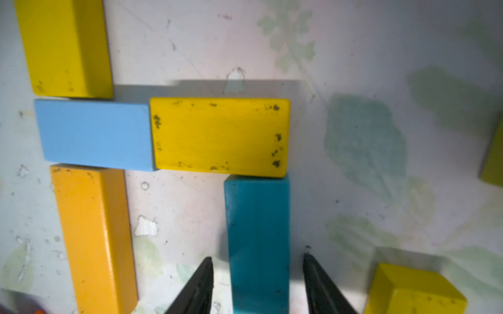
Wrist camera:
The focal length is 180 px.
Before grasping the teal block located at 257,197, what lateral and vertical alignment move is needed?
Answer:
Slide 0 cm right and 4 cm up.
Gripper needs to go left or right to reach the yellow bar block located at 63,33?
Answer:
That's left.
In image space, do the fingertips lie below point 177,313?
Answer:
No.
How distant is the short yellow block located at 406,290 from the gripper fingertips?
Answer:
approx 7 cm
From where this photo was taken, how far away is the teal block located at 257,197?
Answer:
Roughly 8 cm.
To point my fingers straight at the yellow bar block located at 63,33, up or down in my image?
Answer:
Looks like up.
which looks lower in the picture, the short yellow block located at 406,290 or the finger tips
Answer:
In the picture, the short yellow block located at 406,290 appears lower than the finger tips.
